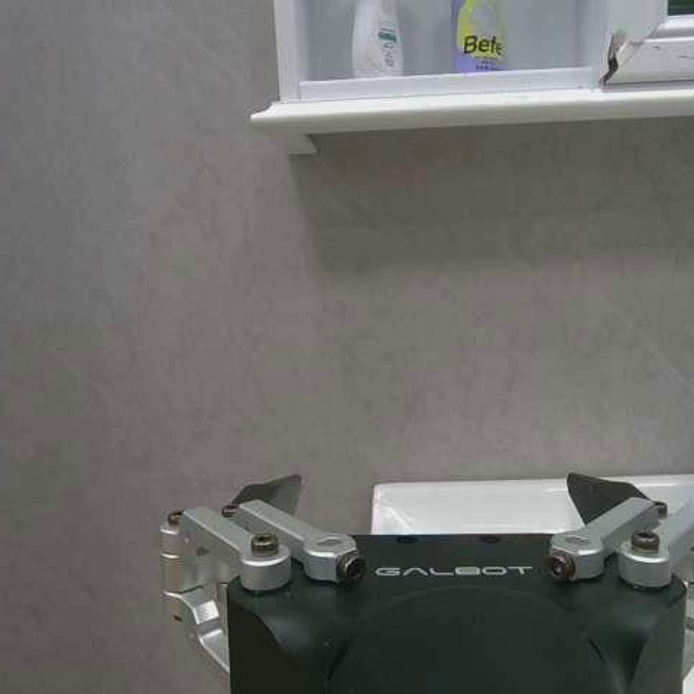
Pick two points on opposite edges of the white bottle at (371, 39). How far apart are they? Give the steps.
Physical span ≈ 4.1 cm
Opposite edges: (353, 39), (399, 39)
Span in pixels = 399 - 353 = 46 px
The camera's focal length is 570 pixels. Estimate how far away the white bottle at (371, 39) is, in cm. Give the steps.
Depth = focal length * physical span / span in pixels = 570 * 4.1 / 46 = 50.8 cm
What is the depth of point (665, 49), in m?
0.456
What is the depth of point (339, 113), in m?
0.463
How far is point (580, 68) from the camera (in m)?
0.471
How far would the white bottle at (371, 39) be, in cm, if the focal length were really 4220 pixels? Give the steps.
Depth = focal length * physical span / span in pixels = 4220 * 4.1 / 46 = 376.1 cm
